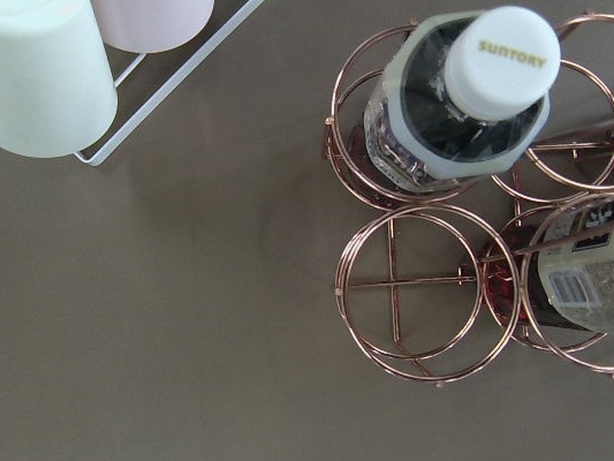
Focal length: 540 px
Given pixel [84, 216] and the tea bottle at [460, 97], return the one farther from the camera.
pixel [84, 216]
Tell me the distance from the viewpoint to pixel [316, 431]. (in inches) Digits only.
14.3
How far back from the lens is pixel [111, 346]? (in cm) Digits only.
36.6
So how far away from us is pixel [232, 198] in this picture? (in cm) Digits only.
37.2
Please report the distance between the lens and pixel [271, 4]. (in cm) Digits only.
37.9
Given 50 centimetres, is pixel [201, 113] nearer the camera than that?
Yes
